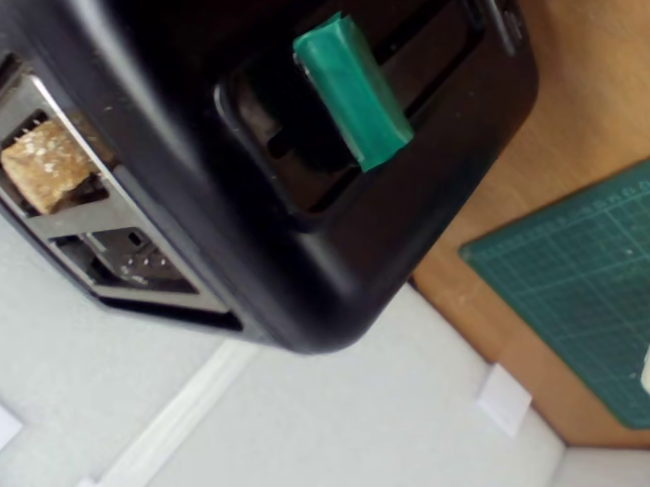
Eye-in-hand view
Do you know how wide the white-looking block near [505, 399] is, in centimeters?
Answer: 7.1
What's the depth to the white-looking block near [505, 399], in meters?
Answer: 0.686
